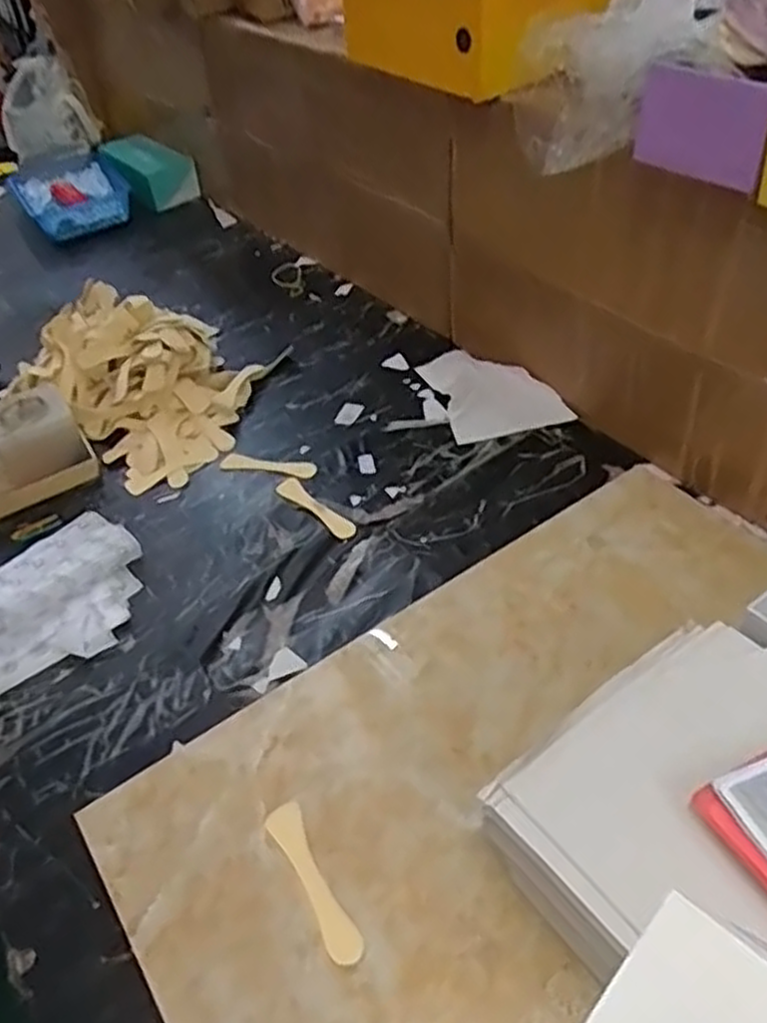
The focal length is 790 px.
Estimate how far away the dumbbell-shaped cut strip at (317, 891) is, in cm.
70.2
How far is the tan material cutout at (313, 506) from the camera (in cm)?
107.8
